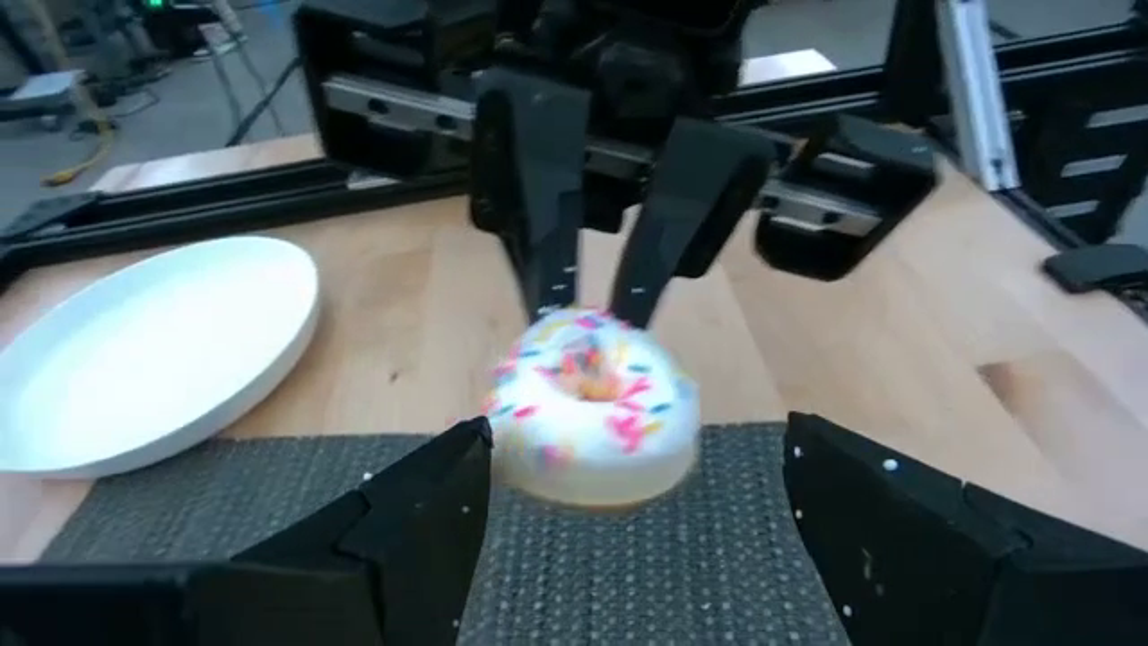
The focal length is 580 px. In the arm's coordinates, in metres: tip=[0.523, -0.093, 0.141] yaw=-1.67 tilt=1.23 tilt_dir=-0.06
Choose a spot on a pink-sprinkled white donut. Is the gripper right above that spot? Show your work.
Pink-sprinkled white donut: at (600, 451)
Where the gripper would land: (632, 430)
Error right in the picture ~ -0.006 m
Error up in the picture ~ -0.008 m
Picture right, in the arm's axes = (cos(yaw), sin(yaw)) = (cos(-1.67), sin(-1.67)) = (-0.099, -0.995)
Picture up, in the arm's axes = (-sin(yaw), cos(yaw)) = (0.995, -0.099)
Move = error right * picture right + error up * picture up = -0.006 * (-0.099, -0.995) + (-0.008) * (0.995, -0.099) = (-0.007, 0.007) m
New position = tip + move = (0.523, -0.093) + (-0.007, 0.007) = (0.516, -0.086) m
Distance to move = sqrt((-0.007)**2 + 0.007**2) = 0.010 m
Lined up (within 0.02 m)? 0.010 < 0.02, so yes
